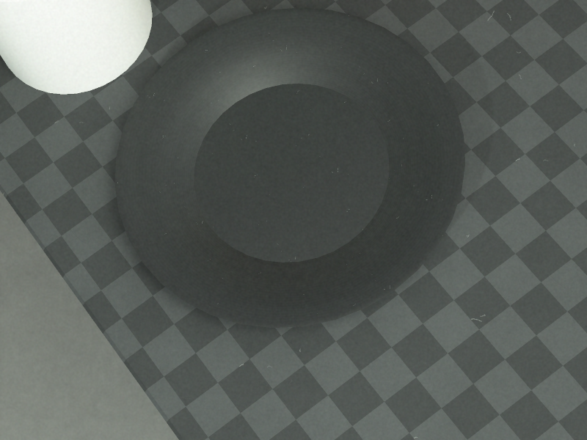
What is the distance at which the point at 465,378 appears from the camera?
67.7cm

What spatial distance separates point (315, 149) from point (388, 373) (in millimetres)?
128

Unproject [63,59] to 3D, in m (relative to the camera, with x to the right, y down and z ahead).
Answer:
(-0.122, -0.086, 0.734)

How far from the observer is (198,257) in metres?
0.71

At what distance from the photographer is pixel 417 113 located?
2.371 feet

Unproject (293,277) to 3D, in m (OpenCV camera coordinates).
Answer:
(0.000, 0.029, 0.700)

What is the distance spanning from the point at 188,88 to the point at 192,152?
3.6 centimetres

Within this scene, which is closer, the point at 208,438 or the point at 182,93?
the point at 208,438

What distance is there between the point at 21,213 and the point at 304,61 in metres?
0.17

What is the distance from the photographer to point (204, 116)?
74.5 cm

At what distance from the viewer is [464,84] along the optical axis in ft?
2.43

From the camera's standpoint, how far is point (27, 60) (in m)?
0.74

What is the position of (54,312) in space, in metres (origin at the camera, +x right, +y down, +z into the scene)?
(-0.275, 0.106, 1.588)

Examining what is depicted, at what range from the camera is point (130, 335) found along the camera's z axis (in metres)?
0.71

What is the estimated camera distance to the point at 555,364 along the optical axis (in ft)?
2.21

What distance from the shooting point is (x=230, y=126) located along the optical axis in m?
0.74

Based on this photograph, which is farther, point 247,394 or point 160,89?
point 160,89

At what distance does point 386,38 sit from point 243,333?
0.577 ft

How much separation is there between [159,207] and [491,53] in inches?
7.76

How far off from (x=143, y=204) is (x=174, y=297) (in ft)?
0.17
